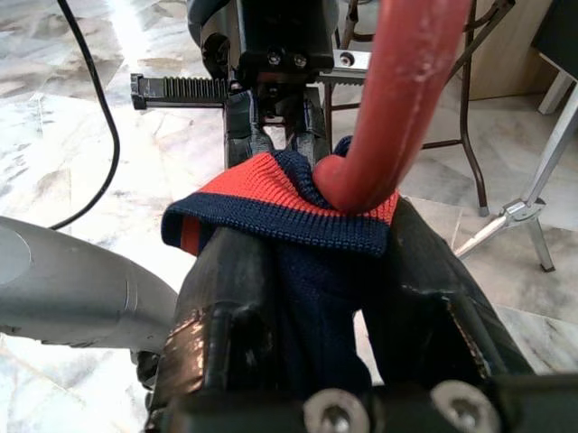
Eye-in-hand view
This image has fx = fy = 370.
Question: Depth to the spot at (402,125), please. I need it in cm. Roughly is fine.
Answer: Approximately 7cm.

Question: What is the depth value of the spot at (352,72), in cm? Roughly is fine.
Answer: Approximately 17cm.

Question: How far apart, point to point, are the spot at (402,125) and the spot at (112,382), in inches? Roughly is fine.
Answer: Approximately 37in.

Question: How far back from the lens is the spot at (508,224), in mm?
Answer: Approximately 790mm.

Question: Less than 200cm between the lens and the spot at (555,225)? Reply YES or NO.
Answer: YES.

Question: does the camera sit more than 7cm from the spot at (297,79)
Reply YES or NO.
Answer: YES.

